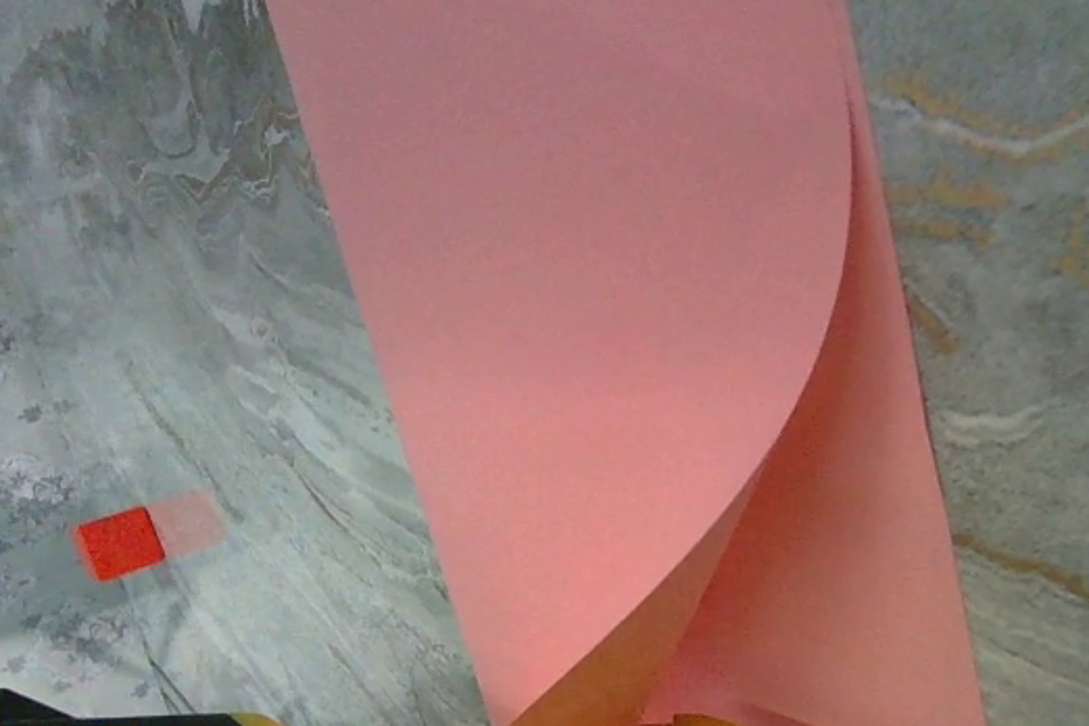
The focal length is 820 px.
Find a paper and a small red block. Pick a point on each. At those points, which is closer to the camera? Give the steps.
Paper: at (599, 170), depth ≈ 9.0 cm
Small red block: at (122, 545), depth ≈ 39.8 cm
Comparison: 9.0 < 39.8
Closer to the camera: paper
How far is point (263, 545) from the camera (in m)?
0.255
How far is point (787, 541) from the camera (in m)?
0.087
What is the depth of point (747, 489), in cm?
8.1
